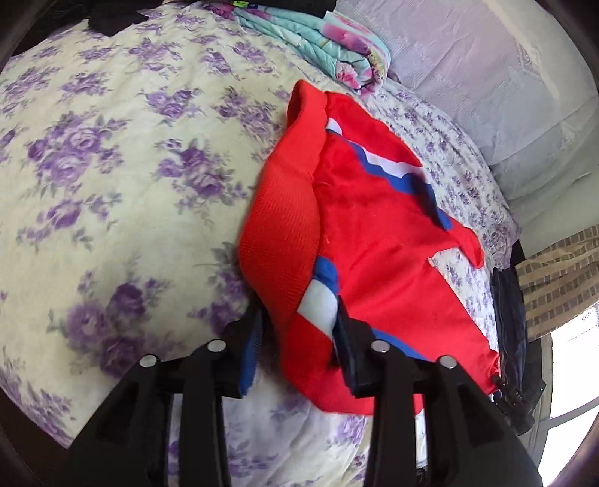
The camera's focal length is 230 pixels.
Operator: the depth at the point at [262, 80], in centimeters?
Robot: 22.2 cm
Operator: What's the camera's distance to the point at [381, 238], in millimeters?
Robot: 197 mm
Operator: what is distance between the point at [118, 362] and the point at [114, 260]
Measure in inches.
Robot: 1.8 in
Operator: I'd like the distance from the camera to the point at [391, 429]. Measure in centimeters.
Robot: 4.0 cm
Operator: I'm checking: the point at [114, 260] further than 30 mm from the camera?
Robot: yes
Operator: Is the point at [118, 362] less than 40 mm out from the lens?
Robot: no
